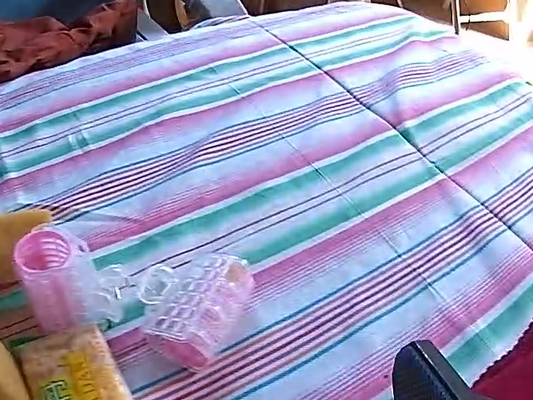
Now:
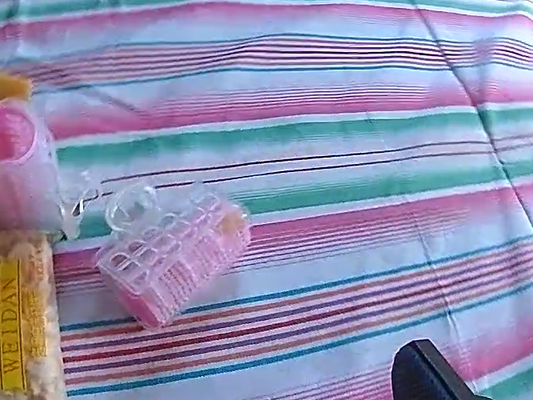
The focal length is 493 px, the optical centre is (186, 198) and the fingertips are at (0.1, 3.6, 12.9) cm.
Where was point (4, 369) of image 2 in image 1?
out of view
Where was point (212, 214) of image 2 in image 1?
[219, 268]
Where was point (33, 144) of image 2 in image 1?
[71, 253]
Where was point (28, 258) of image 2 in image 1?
[88, 344]
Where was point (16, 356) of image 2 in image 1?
out of view
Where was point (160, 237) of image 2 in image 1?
[186, 297]
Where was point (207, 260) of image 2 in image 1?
[228, 303]
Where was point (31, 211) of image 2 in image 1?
[79, 309]
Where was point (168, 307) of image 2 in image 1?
[210, 345]
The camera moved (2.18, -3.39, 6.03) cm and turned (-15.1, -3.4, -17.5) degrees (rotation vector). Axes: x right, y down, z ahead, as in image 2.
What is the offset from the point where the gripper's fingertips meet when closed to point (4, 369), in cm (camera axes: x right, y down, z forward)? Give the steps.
Same point in image 1: out of view, so can't triangulate
Depth by eye ≈ 18.6 cm
Right of the camera ≈ -7.6 cm
Down from the camera ≈ 7.1 cm
From the fingertips = (right, down, depth) - fingertips = (-7.6, 7.1, 18.6) - (0.1, 3.6, 12.9) = (-7.7, 3.5, 5.7) cm
Between the fingers? no
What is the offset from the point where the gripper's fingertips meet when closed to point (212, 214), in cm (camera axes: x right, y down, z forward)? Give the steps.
Same point in image 1: (219, 268)
Lens distortion: small
Without the rotation = (219, 268) rotated by (15.1, 3.4, 17.5) degrees = (245, 151)
Shift in y = 151 - 214 = -63 px
Pixels from centre = 151 - 198 = -47 px
Depth = (focal length * move down - pixels from centre * move ahead) / shift = (493 * (-3.39) - (-47) * 6.03) / (-63) = (-1671.27 - (-283.41)) / (-63) = -1387.86 / (-63) = 22.0 cm
Right of the camera = (x - centre x) * depth / focal length = (212 - 186) * 22.0 / 493 = 1.2 cm
Down from the camera = (y - centre y) * depth / focal length = (214 - 198) * 22.0 / 493 = 0.7 cm
From the fingertips = (right, down, depth) - fingertips = (1.2, 0.7, 22.0) - (0.1, 3.6, 12.9) = (1.1, -2.9, 9.1) cm
Between the fingers? no
